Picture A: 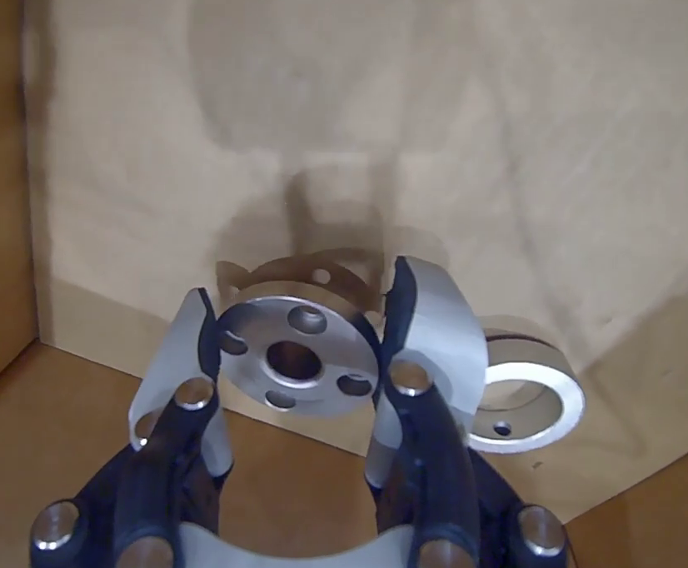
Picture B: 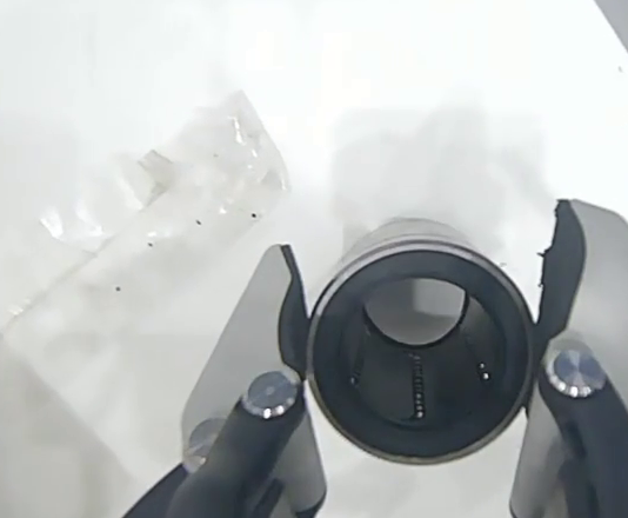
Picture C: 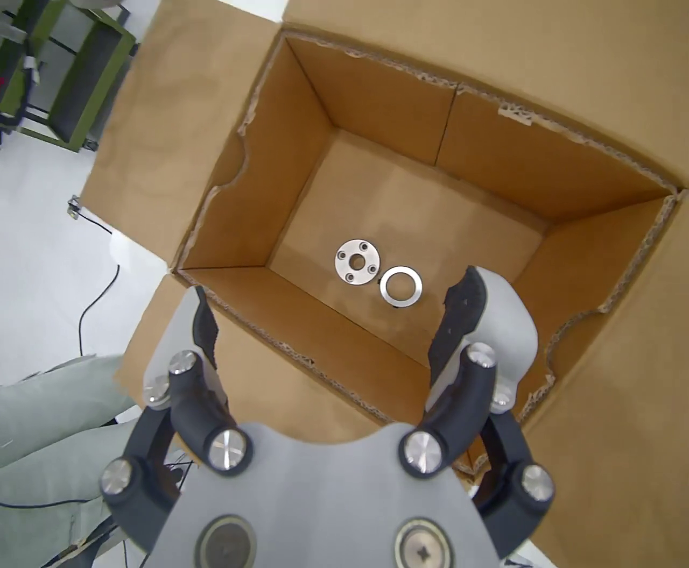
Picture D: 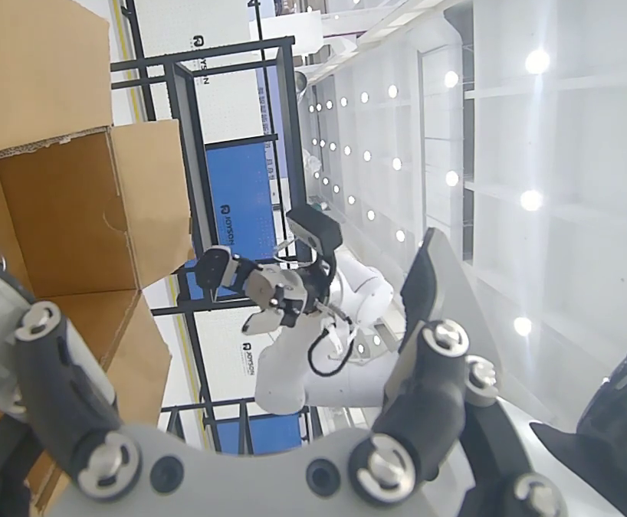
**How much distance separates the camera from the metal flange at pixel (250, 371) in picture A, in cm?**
12.5

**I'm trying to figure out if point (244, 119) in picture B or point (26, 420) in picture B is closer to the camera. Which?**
point (244, 119) in picture B

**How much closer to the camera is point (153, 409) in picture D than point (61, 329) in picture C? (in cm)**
97.8

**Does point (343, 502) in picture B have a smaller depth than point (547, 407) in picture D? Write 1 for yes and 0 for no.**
1

